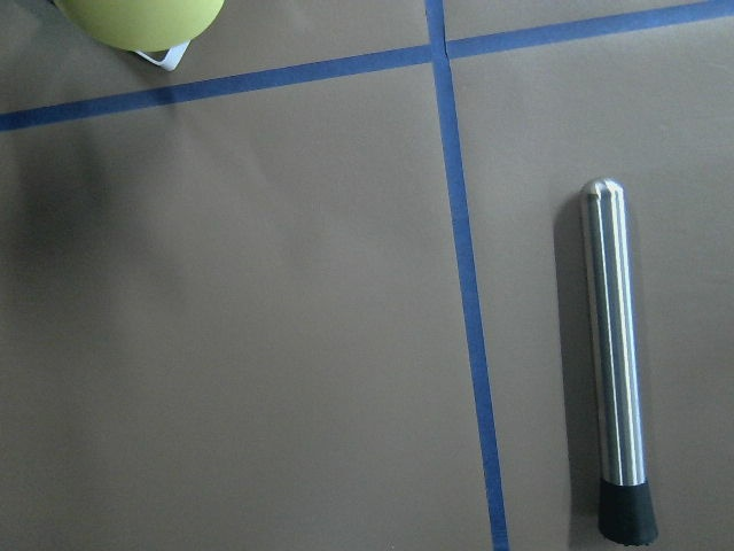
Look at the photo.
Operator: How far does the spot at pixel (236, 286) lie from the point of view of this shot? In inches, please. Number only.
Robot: 12.6
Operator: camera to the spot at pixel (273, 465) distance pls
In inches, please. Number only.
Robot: 13.1
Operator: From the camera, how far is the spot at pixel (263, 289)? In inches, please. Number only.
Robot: 12.6
